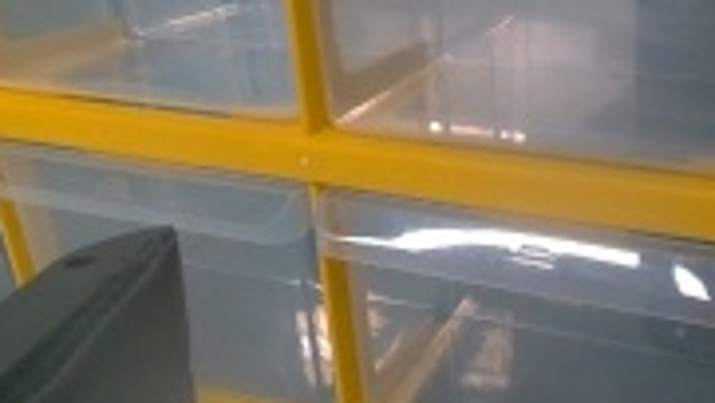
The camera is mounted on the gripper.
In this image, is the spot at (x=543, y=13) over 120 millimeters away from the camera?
Yes

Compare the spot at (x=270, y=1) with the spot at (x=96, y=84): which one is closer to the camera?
The spot at (x=270, y=1)

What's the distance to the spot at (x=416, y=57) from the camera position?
About 196 millimeters

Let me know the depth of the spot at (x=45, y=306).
About 73 millimeters

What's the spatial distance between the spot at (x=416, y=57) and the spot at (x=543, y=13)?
About 33 millimeters

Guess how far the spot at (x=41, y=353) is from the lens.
About 67 millimeters

